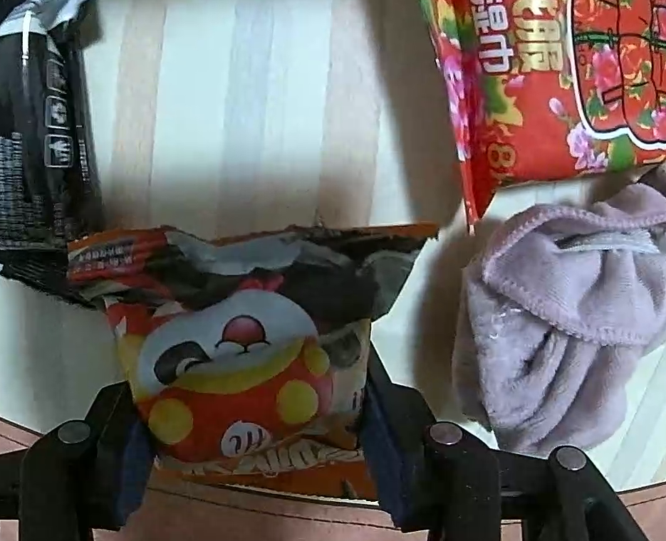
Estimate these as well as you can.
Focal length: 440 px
For this image, is the spot at (378, 524) less than 7.1 centimetres away from the camera? True or false? -> false
What's the depth of the spot at (10, 131) in this frame? Measure in cm. -> 9.5 centimetres
distance camera the spot at (56, 73)
Measure in cm. -> 9.8 centimetres
What distance separates the spot at (483, 5) from the camera? Measure in cm. -> 9.7 centimetres
Does the spot at (385, 72) lie beyond 30 centimetres of the camera? True or false? -> false
Which is more close to camera, the spot at (290, 243) or the spot at (280, 191)? -> the spot at (290, 243)
Report the point-to-point distance between the spot at (10, 131) and the spot at (290, 243). Measure in cm. -> 9.1 centimetres
